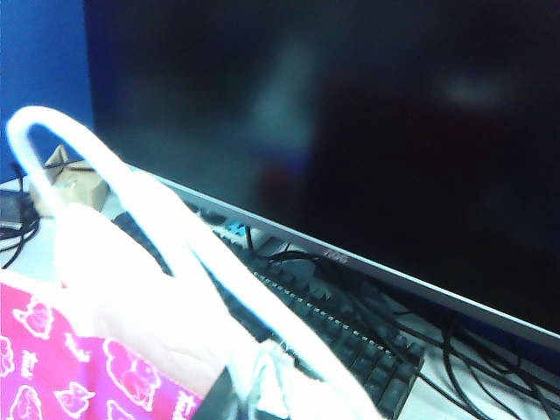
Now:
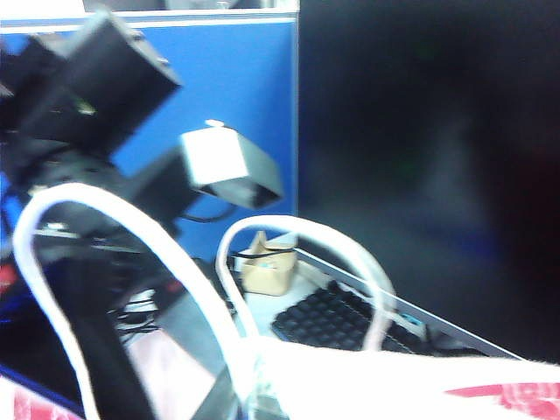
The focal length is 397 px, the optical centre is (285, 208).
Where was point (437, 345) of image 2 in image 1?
[259, 251]
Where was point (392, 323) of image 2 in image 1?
[218, 235]
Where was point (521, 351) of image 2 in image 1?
[331, 237]
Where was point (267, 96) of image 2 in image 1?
out of view
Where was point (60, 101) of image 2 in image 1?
out of view
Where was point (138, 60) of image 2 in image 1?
out of view
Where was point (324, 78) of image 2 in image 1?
out of view
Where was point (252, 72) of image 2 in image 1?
out of view
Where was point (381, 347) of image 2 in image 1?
hidden
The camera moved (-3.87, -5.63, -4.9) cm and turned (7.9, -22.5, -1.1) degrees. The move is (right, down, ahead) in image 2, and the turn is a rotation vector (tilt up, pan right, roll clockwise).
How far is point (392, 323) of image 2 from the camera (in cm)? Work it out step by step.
Match in image 1: (218, 235)
Lens distortion: small
With the camera's turn undone = (218, 235) rotated by (-7.9, 22.5, 1.1) degrees = (375, 292)
Shift in y = 292 - 323 = -31 px
Pixels from centre = 292 - 208 = 84 px
Depth = (focal length × move down - pixels from centre × move ahead) / shift = (397 × (-5.63) - 84 × (-4.9)) / (-31) = (-2235.11 - (-411.6)) / (-31) = -1823.51 / (-31) = 58.8 cm
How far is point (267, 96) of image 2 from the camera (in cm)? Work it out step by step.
Match in image 1: out of view, so can't triangulate
Depth ≈ 75.8 cm
